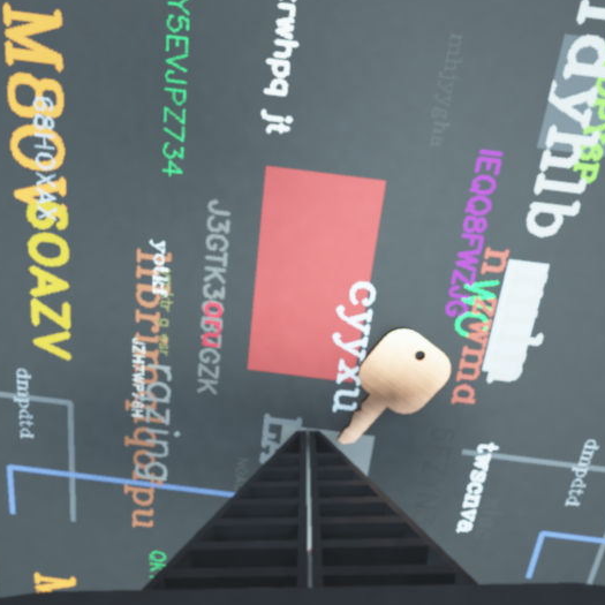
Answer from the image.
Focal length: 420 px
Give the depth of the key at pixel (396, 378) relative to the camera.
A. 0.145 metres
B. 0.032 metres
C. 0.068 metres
A
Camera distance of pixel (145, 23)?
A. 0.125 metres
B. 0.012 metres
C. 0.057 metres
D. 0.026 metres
A
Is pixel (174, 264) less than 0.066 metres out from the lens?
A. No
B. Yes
A
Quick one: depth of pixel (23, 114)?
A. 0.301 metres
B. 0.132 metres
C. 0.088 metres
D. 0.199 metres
B
